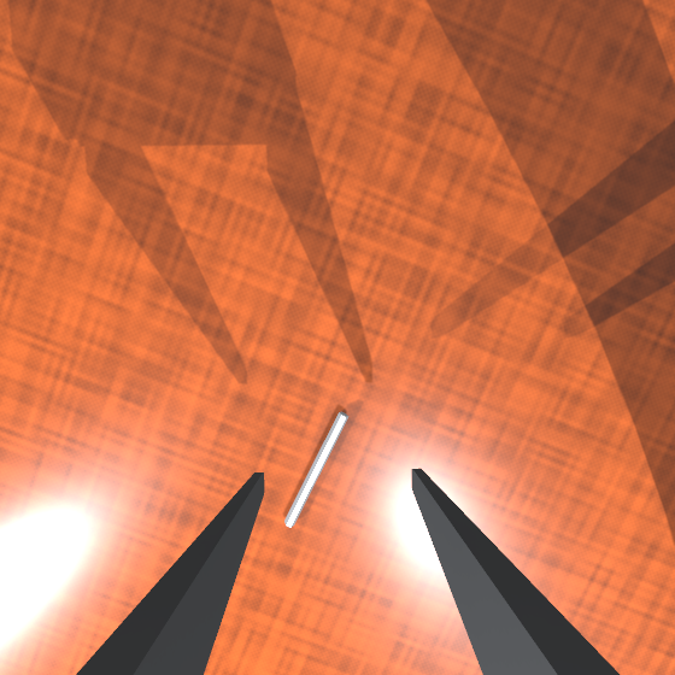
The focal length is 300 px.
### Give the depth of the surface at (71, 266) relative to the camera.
About 16.1 centimeters.

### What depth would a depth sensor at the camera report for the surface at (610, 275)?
Looks like 16.1 centimeters.

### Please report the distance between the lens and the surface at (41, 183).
It's roughly 15.8 centimeters from the lens.

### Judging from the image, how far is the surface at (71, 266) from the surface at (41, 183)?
Estimated: 4.5 centimeters.

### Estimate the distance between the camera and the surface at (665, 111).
Depth: 15.4 centimeters.

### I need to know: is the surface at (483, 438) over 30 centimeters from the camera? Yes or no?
no

